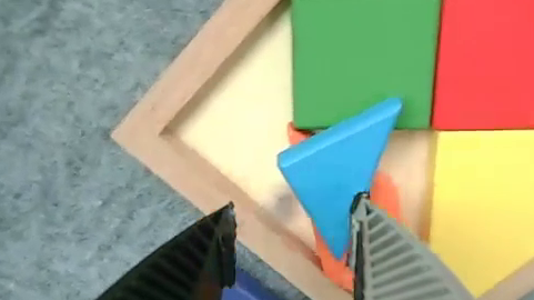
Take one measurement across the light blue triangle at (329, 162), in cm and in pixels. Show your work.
Real size ≈ 2.2 cm
Edge pixels: (290, 148), (372, 179)
Apparent size = √((372 - 290)² + (179 - 148)²) = 88 px
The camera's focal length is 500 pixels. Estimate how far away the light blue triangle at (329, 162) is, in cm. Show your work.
Distance from the camera = focal length · real size / apparent size = 500 · 2.2 / 88 = 12.5 cm
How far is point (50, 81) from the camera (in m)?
0.141
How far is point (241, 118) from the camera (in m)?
0.140
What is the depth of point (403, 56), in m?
0.122
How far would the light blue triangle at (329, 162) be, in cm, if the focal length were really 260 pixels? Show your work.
Distance from the camera = focal length · real size / apparent size = 260 · 2.2 / 88 = 6.5 cm
